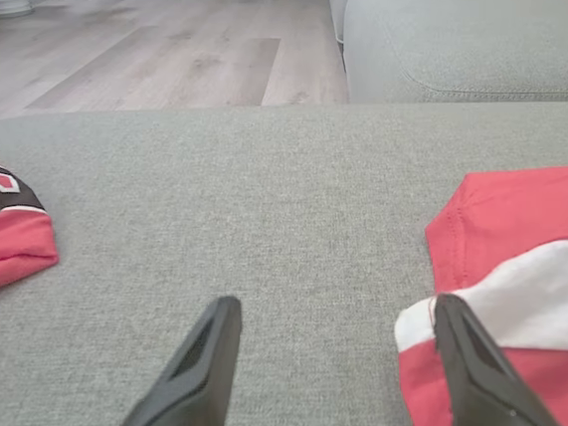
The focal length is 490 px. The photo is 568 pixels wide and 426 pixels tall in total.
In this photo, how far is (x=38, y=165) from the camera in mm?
332

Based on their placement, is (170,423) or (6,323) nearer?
(170,423)

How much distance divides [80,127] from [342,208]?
24.0cm

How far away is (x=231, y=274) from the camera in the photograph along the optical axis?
21.0cm

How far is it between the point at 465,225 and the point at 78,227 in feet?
0.61

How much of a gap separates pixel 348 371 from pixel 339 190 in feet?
0.40

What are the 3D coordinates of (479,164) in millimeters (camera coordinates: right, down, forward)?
(114, -28, 277)

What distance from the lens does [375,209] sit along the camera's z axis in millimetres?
245

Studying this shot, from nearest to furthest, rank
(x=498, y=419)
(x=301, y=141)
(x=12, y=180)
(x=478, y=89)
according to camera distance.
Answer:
(x=498, y=419), (x=12, y=180), (x=301, y=141), (x=478, y=89)

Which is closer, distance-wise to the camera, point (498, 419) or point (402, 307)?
point (498, 419)

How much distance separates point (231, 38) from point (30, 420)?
2346mm

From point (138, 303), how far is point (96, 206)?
0.294ft

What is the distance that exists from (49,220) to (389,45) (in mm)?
661

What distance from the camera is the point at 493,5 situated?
33.05 inches

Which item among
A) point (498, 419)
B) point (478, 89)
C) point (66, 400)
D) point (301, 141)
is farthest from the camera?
point (478, 89)

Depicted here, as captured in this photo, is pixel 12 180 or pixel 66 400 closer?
pixel 66 400

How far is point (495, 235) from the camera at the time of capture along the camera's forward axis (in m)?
0.18

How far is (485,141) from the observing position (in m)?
0.31

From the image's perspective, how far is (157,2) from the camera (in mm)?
3303

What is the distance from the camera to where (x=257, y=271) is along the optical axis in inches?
8.31

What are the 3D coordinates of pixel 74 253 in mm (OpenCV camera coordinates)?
(-97, 19, 235)

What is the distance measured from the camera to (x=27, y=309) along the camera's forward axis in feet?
0.67

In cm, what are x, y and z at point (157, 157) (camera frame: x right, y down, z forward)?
(-7.9, -3.4, 32.3)
